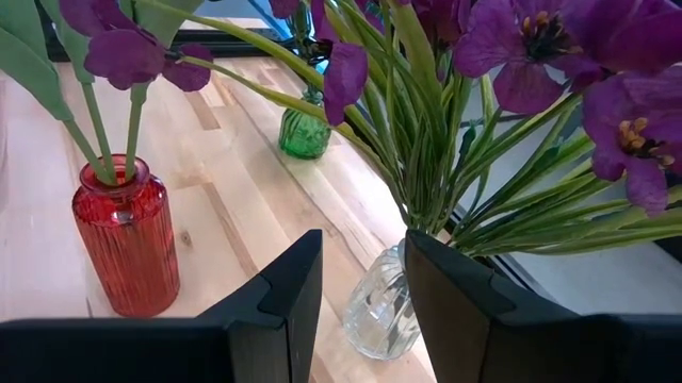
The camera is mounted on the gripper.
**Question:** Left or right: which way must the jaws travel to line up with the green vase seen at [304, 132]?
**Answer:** Left, I think.

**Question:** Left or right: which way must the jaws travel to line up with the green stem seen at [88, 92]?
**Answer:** Left, I think.

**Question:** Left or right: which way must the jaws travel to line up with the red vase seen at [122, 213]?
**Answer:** Left, I think.

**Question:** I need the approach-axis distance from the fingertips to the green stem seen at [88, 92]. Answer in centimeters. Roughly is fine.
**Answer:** Something like 9 centimeters.

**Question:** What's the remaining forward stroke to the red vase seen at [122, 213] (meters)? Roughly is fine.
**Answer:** 0.09 meters from the fingertips.

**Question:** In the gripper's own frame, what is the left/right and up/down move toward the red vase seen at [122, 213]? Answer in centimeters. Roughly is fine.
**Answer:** Aligning the claw with the red vase seen at [122, 213] in the gripper's frame takes 14 centimeters left and 3 centimeters down.

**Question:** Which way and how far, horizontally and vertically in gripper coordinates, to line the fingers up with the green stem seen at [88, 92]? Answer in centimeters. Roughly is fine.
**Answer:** It's 14 centimeters left and 4 centimeters up in the gripper's frame.

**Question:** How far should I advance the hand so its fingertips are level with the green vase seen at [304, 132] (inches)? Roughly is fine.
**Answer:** 13 inches forward.

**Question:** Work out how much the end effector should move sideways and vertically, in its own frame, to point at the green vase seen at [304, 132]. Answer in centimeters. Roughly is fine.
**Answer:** Shift 6 centimeters left and 3 centimeters down.

